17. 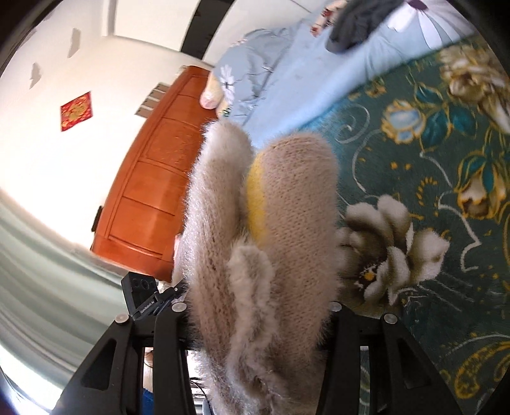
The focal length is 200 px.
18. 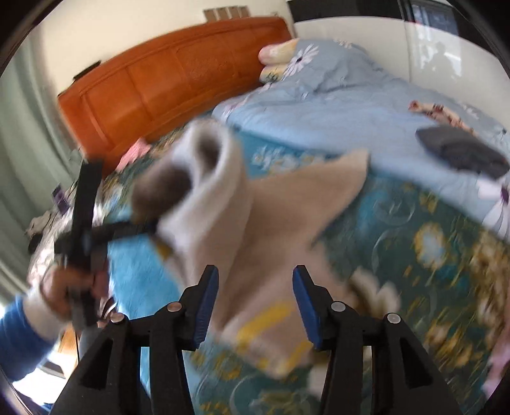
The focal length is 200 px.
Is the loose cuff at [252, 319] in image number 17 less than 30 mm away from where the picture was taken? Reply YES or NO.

NO

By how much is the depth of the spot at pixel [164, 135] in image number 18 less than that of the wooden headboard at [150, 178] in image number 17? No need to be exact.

167 mm

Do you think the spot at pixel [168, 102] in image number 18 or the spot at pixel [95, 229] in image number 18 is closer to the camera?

The spot at pixel [95, 229] in image number 18

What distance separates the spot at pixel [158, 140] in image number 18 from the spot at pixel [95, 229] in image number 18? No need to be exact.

960 mm

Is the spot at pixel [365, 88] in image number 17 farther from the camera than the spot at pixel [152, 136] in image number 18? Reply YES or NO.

NO

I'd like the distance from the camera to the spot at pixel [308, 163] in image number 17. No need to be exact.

77 mm

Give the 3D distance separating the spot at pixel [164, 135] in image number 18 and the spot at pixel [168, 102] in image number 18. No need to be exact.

197 mm

